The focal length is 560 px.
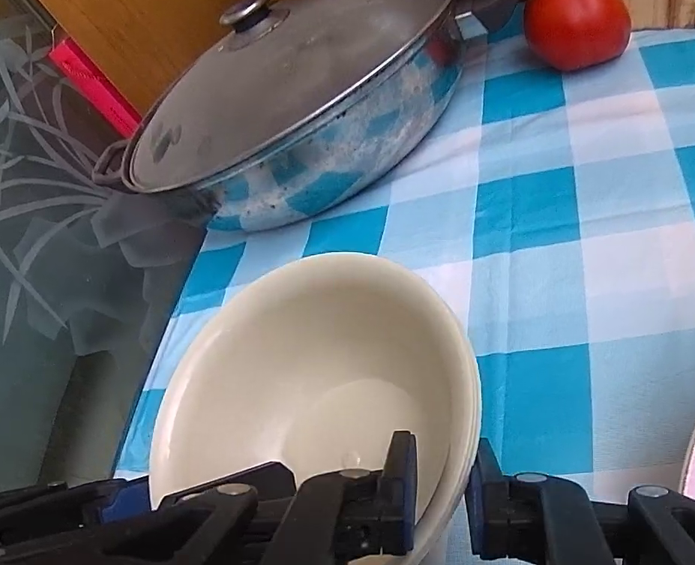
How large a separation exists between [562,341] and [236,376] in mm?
132

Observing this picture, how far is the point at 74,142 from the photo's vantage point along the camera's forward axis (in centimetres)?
72.2

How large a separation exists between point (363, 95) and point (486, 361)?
14.6 centimetres

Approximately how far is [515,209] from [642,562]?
230mm

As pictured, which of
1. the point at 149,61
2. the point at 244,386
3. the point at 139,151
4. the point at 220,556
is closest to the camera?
the point at 220,556

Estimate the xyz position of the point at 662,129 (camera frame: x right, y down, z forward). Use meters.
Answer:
(0.168, -0.087, 0.263)

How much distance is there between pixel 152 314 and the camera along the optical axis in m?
0.818

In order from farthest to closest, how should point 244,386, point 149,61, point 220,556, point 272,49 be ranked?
point 149,61 > point 272,49 > point 244,386 > point 220,556

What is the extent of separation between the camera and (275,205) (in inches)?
12.59

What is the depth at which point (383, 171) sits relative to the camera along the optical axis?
0.332 meters

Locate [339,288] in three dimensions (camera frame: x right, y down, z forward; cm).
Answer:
(-0.3, 0.2, 17.6)

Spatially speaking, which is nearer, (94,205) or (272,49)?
(272,49)

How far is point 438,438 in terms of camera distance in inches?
6.01

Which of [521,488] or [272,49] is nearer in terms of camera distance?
[521,488]

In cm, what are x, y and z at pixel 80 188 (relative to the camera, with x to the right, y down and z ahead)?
(-38.5, -13.6, 73.0)

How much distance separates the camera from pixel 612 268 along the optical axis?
0.229 m

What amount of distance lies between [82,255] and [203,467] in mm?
652

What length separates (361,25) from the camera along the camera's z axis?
30.1 centimetres

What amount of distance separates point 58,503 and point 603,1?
37.7 cm

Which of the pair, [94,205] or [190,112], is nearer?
[190,112]

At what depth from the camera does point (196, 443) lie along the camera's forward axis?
17.8 centimetres

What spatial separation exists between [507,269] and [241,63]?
0.212 meters

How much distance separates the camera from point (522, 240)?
26.5 centimetres
